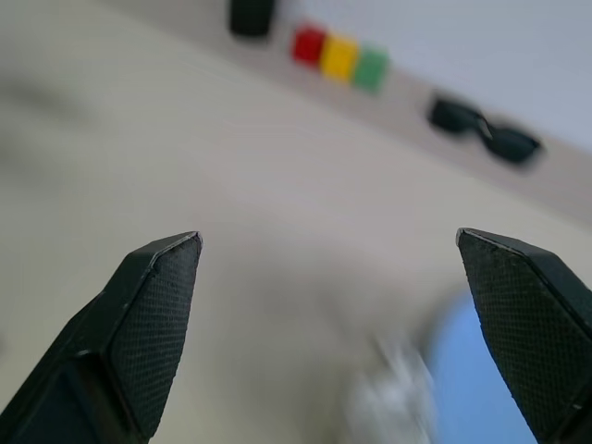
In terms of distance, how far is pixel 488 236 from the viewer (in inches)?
3.53

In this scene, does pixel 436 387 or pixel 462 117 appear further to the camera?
pixel 462 117

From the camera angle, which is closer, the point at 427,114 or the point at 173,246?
the point at 173,246

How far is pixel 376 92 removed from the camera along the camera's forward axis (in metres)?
0.51

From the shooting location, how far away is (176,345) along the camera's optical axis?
82 millimetres

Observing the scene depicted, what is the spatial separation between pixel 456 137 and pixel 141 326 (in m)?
0.48

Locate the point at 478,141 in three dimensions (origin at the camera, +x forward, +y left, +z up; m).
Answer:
(0.462, -0.239, 0.104)

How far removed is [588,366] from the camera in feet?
0.19

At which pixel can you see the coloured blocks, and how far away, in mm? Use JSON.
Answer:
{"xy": [339, 57], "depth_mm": 478}

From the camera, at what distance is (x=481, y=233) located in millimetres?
93

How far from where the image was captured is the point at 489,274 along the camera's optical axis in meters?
0.09

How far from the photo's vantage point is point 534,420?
0.228 feet

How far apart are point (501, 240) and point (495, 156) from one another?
42.6cm

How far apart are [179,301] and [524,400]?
0.250 ft

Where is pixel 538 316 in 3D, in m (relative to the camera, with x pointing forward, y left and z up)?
(0.068, -0.047, -0.018)

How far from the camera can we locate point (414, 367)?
19.4 cm

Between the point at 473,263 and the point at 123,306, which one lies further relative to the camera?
the point at 473,263

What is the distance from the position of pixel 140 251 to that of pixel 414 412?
0.526 feet
